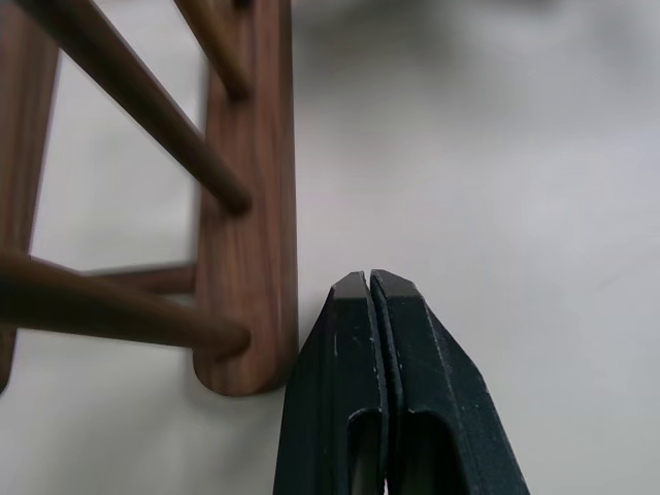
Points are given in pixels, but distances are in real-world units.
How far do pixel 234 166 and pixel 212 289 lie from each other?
0.035 meters

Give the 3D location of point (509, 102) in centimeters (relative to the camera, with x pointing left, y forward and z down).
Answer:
(-5.8, 13.0, -4.8)

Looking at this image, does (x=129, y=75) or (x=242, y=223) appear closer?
(x=129, y=75)

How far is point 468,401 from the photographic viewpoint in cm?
6.1

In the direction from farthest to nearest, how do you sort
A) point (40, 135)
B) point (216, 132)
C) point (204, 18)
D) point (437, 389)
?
1. point (40, 135)
2. point (216, 132)
3. point (204, 18)
4. point (437, 389)

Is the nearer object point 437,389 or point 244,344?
point 437,389

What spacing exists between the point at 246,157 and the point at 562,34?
11.5 centimetres

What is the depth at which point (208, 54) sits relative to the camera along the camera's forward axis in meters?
0.103

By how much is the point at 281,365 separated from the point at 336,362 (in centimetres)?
3.7

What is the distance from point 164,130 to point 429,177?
0.080 metres

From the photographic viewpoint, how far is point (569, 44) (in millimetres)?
134

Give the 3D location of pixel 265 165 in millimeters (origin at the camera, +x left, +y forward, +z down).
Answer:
(18, 111, -23)

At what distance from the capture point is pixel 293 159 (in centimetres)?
13.0

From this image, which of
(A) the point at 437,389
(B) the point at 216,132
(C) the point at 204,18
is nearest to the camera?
(A) the point at 437,389

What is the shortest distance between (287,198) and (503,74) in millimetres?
84

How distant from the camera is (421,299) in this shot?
7.7cm

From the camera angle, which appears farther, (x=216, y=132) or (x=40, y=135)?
(x=40, y=135)

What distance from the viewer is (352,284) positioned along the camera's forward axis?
95 mm

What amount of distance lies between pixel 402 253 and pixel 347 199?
2.4cm

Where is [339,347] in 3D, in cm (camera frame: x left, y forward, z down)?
(-0.2, 6.7, 1.6)

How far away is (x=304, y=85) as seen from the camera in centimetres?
14.3

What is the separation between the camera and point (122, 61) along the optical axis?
0.060 meters

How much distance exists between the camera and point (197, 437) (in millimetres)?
109
